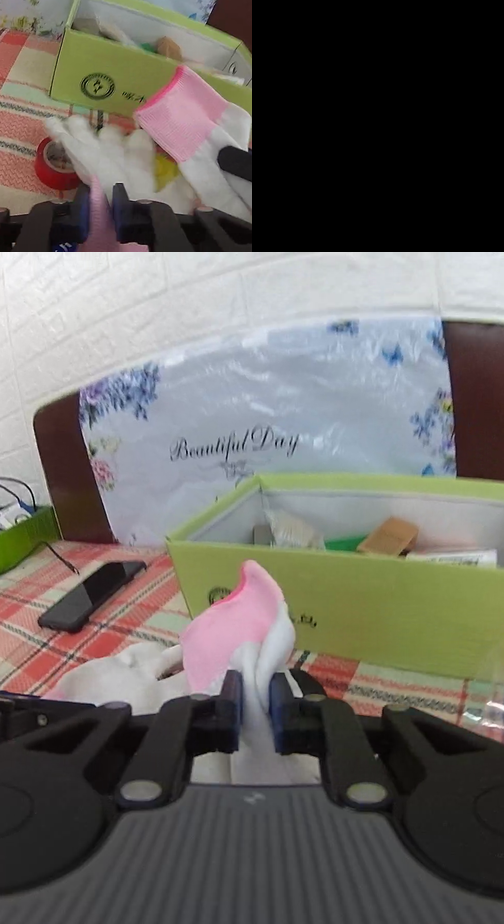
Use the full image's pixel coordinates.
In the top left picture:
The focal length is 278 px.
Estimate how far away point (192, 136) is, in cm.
19.8
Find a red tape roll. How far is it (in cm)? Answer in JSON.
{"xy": [54, 168], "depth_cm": 21.6}
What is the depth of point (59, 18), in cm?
39.7
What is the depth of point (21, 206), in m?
0.20
